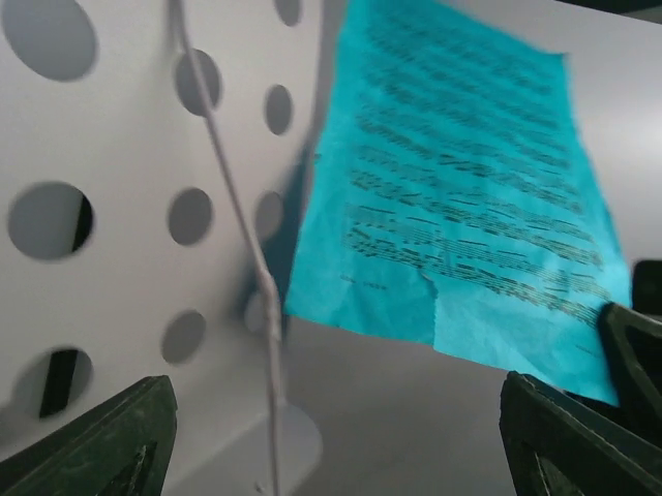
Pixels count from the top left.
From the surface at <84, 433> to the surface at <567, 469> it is 8.1 centimetres.
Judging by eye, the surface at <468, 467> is 64.5 centimetres from the camera.
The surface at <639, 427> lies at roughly 22.3 centimetres from the camera.
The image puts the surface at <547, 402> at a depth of 7.5 centimetres.
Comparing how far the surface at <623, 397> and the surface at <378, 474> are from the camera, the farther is the surface at <378, 474>.
